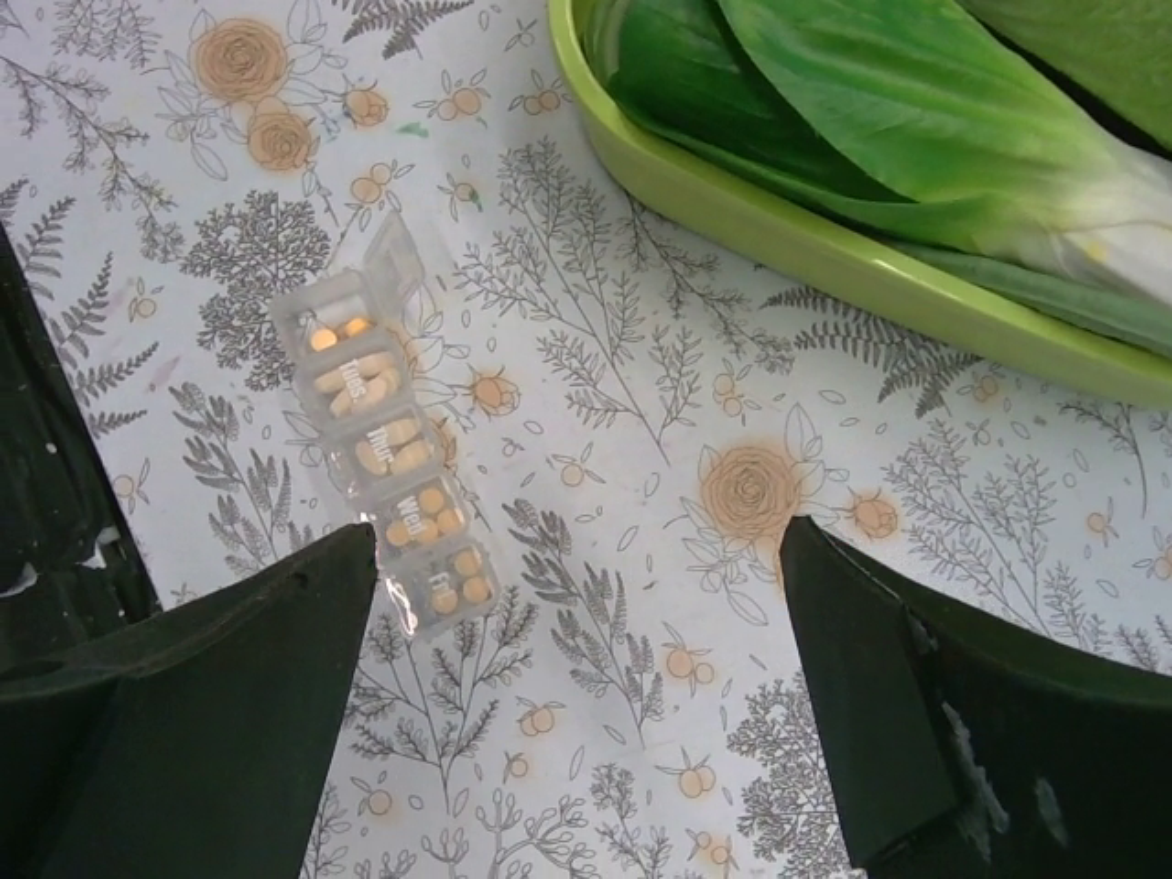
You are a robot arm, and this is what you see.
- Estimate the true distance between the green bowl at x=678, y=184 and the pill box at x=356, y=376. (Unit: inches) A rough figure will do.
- About 5 in apart.
